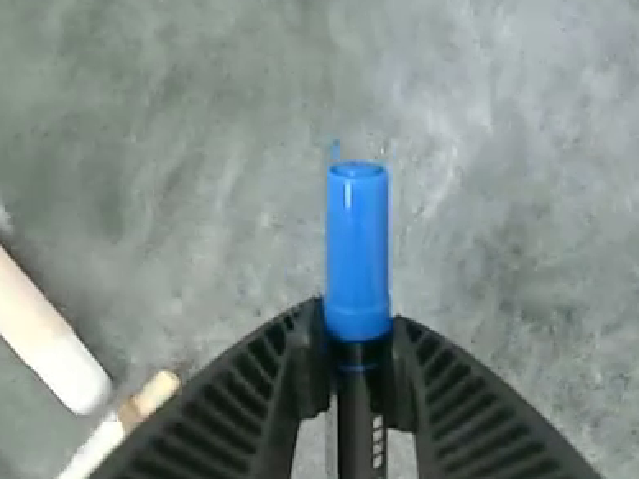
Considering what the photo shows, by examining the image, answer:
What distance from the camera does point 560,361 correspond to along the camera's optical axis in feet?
0.599

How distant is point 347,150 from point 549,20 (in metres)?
0.063

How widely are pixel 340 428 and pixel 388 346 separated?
16 millimetres

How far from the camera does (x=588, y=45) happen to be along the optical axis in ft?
0.608

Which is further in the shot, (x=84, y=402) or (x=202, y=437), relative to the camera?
(x=84, y=402)

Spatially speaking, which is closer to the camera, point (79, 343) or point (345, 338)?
point (345, 338)

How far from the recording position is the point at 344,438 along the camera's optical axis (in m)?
0.128

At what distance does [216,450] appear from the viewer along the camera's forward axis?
10.0cm

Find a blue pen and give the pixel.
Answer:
(355, 227)

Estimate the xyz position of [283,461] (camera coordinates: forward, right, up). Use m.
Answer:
(0.111, -0.005, -0.032)

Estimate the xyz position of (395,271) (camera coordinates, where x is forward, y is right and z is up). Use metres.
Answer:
(0.185, 0.019, -0.008)

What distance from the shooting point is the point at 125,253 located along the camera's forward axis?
7.42 inches

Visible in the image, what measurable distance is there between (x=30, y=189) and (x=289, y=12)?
0.077 meters

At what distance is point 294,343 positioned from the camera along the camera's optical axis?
0.122 meters

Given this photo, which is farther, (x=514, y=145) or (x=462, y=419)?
(x=514, y=145)

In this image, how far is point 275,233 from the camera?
18.6cm

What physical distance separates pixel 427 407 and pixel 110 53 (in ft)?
0.418

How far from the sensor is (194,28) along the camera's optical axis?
18.9 cm
